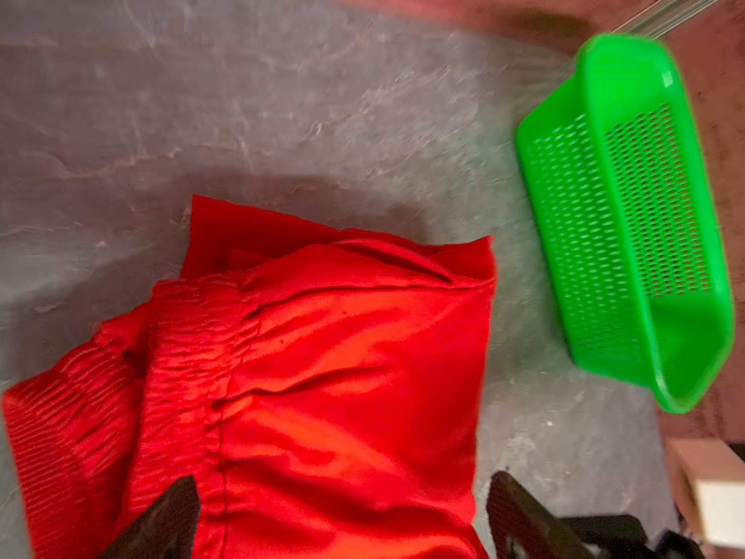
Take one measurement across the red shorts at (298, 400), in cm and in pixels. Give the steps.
Physical size ≈ 28.6 cm
Edges: (4, 400), (478, 400)
Apparent size = 478 − 4 = 474 px
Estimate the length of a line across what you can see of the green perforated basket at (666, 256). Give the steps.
Physical size ≈ 34.5 cm
Edges: (585, 46), (672, 412)
Apparent size = √((672 − 585)² + (412 − 46)²) = 376 px
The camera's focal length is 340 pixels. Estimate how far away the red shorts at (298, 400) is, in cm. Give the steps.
Distance from the camera = focal length × physical size / apparent size = 340 × 28.6 / 474 = 20.5 cm
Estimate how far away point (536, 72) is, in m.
0.457
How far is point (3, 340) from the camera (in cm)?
17.8
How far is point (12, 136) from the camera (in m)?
0.188
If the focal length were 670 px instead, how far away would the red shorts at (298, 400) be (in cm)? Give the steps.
Distance from the camera = focal length × physical size / apparent size = 670 × 28.6 / 474 = 40.4 cm
